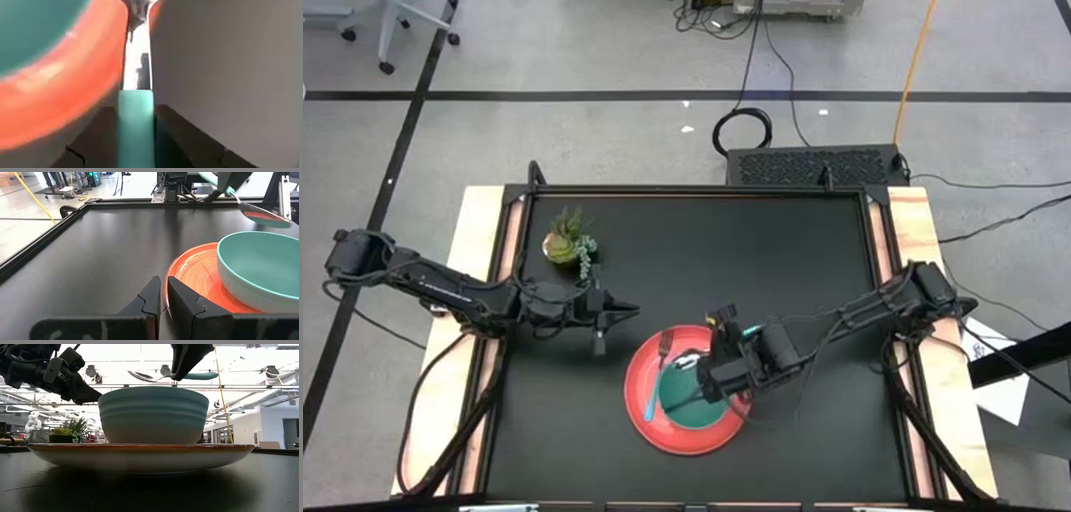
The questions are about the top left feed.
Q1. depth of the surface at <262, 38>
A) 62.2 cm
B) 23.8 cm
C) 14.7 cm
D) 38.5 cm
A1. D

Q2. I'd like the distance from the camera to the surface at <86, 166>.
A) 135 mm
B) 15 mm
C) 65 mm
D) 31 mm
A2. C

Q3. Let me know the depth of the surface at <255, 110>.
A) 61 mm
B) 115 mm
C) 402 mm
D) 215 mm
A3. C

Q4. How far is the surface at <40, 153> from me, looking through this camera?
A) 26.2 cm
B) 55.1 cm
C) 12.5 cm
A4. A

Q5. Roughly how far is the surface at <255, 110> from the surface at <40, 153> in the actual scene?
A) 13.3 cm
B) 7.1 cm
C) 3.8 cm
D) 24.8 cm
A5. D

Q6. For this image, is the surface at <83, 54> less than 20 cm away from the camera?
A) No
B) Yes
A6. A

